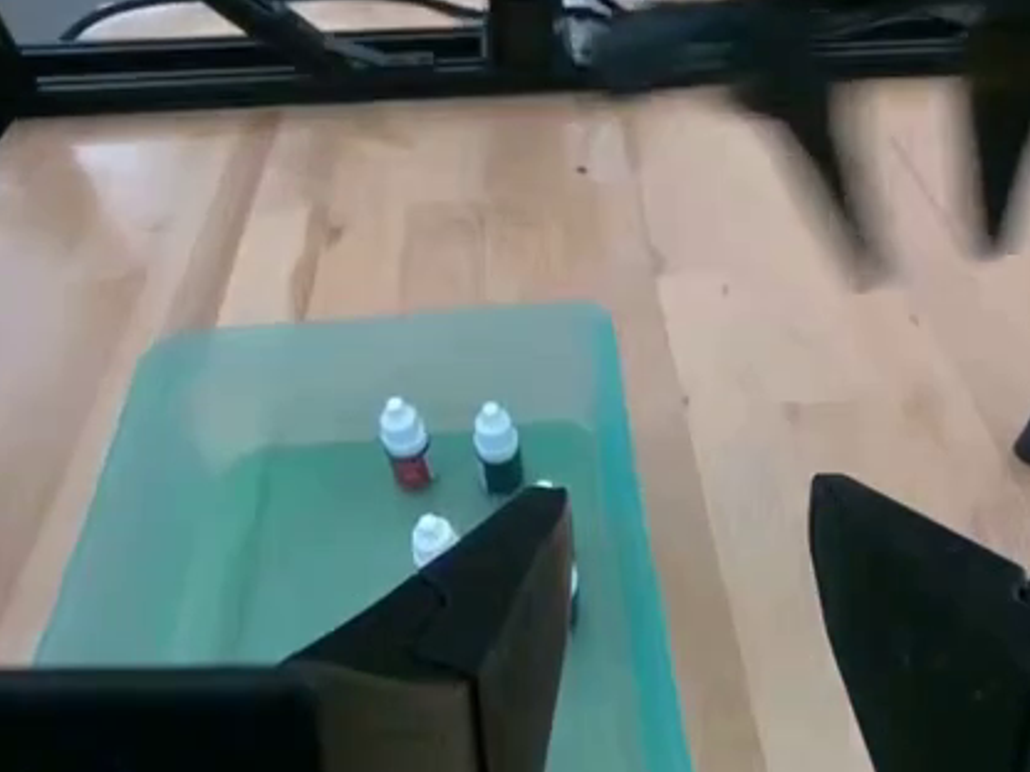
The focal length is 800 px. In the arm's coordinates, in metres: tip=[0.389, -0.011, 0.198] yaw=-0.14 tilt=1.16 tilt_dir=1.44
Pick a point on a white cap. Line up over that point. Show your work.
White cap: at (404, 439)
Where the gripper would land: below the image
Offset right in the image ≈ -0.101 m
Offset up in the image ≈ 0.147 m
Image right, in the arm's axes = (cos(yaw), sin(yaw)) = (cos(-0.14), sin(-0.14)) = (0.990, -0.140)
Image up, in the arm's axes = (-sin(yaw), cos(yaw)) = (0.140, 0.990)
Move = offset right × image right + offset up × image up = -0.101 × (0.990, -0.140) + 0.147 × (0.140, 0.990) = (-0.079, 0.160) m
New position = tip + move = (0.389, -0.011) + (-0.079, 0.160) = (0.310, 0.149) m
Length of the move = √((-0.079)² + 0.160²) = 0.178 m
Lined up before moving (within 0.02 m)? 0.178 ≥ 0.02, so no
